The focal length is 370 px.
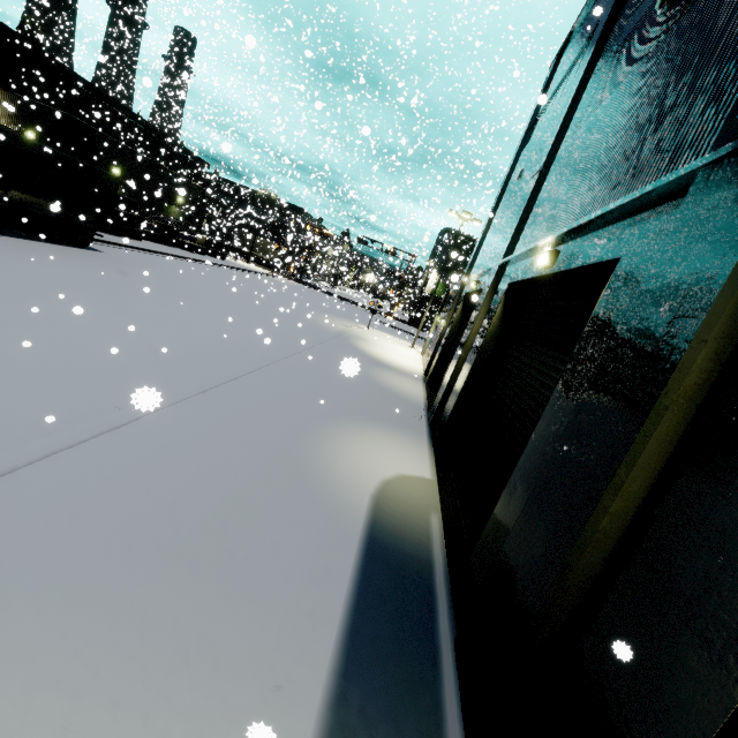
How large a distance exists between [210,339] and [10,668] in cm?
1030

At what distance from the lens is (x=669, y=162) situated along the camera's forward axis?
382cm

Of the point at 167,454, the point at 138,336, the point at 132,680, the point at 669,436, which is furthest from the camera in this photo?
the point at 138,336

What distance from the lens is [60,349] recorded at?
293 inches

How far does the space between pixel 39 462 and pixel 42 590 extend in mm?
1783

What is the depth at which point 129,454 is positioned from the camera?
479cm

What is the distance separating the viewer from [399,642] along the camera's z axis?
3621 mm

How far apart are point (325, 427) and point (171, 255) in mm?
27116

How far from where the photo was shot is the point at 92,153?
2655cm

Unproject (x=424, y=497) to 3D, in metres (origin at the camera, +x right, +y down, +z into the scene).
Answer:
(1.00, 2.30, 6.60)

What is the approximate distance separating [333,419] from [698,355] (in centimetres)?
701

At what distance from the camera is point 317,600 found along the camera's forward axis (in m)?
3.75

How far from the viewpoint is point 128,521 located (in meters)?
3.81

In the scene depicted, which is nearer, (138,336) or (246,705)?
(246,705)

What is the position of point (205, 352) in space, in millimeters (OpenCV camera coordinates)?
(-4667, -478, 10555)

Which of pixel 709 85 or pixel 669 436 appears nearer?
pixel 669 436

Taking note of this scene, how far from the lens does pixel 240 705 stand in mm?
2658

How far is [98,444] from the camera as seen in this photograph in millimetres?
4758

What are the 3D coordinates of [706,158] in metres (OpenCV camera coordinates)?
(2.55, -1.59, 2.79)

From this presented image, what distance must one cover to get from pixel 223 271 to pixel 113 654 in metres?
33.9

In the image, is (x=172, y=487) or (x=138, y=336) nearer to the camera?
(x=172, y=487)

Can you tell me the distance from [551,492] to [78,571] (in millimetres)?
4091

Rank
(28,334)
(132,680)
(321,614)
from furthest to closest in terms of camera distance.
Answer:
(28,334)
(321,614)
(132,680)
